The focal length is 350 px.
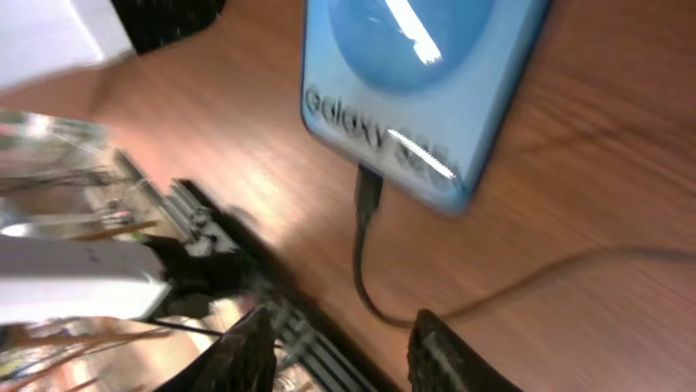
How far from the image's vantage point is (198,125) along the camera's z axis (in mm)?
585

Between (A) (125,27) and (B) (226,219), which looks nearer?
(A) (125,27)

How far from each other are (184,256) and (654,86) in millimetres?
481

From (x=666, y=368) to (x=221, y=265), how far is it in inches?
17.71

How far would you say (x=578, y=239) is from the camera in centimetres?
31.1

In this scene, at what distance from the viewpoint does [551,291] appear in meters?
0.320

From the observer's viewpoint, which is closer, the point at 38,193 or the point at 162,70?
the point at 162,70

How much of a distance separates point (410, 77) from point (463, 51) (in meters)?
0.018

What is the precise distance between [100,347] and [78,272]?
9.373 feet

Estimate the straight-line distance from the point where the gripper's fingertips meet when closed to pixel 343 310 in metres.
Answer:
0.356

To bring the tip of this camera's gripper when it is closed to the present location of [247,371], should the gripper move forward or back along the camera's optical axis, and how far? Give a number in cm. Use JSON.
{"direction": "back", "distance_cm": 2.2}

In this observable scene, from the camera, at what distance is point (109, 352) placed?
245.6 centimetres

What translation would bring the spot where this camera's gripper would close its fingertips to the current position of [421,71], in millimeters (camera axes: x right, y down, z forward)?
(22, -70, 5)

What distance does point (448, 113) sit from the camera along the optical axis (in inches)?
3.81

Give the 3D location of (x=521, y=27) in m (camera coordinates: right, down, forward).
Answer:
(0.039, -0.037, 0.078)

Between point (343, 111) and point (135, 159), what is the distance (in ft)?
2.268

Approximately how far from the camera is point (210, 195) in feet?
1.853

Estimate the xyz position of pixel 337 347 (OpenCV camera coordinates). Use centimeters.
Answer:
(-0.9, 18.2, 42.0)

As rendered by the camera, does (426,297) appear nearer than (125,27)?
No

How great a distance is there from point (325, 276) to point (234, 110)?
28.9 cm

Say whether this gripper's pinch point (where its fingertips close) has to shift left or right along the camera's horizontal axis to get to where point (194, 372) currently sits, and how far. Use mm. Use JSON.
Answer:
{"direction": "left", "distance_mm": 25}

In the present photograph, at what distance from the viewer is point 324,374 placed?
423 mm

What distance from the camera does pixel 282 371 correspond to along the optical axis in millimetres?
453

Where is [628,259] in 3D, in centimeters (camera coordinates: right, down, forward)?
(23.7, 5.4, 29.3)

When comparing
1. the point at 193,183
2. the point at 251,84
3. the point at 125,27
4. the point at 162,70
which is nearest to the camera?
the point at 125,27

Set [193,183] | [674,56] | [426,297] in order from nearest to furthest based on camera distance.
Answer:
[674,56], [426,297], [193,183]

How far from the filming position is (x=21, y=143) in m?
2.356
